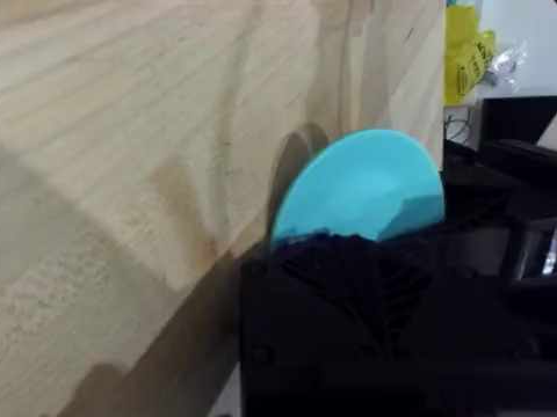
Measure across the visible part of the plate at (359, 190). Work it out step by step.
Actual size ≈ 6.8 cm
Edges: (288, 190), (440, 180)
Apparent size = √((440 − 288)² + (190 − 180)²) = 152 px
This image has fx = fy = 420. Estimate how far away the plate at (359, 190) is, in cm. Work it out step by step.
Distance from the camera = focal length × actual size / apparent size = 420 × 6.8 / 152 = 18.8 cm
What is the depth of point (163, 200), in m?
0.128
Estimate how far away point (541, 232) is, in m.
0.194
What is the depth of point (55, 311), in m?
0.098
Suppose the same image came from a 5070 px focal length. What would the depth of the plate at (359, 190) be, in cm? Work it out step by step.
Distance from the camera = focal length × actual size / apparent size = 5070 × 6.8 / 152 = 226.8 cm
